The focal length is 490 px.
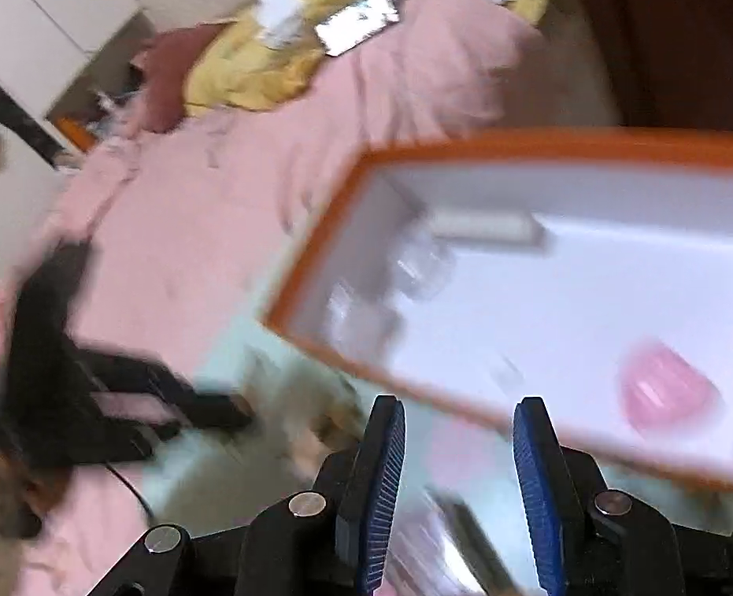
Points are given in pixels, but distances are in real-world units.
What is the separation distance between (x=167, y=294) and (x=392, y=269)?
55.3cm

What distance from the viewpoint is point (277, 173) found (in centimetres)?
70.9

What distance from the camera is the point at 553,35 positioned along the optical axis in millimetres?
597

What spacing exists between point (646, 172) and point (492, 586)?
0.191 meters

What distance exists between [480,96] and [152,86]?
3.850ft

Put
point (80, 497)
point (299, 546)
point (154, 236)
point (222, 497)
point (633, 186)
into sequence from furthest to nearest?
point (154, 236) → point (80, 497) → point (222, 497) → point (633, 186) → point (299, 546)

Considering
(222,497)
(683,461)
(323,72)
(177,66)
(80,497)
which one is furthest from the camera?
(177,66)

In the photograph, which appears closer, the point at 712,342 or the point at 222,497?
the point at 712,342

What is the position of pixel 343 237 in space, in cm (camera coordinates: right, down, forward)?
(-1.4, -3.7, 29.9)

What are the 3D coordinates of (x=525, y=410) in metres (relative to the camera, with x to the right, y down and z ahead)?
(0.035, 0.026, 0.104)

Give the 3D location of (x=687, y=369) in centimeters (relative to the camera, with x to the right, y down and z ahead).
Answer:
(13.4, 3.2, 17.1)

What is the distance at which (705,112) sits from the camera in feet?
2.063

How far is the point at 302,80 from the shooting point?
2.690 ft

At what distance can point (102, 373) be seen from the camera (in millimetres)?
267

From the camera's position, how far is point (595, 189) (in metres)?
0.207

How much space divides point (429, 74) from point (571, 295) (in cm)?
46.5

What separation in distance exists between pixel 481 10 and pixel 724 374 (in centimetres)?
61.1

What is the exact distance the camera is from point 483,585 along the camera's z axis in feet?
0.563

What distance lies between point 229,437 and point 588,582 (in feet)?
0.880

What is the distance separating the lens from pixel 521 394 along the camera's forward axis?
218 millimetres

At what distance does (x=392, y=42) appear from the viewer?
685 mm

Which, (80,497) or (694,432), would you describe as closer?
(694,432)

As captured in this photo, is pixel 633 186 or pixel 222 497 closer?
pixel 633 186
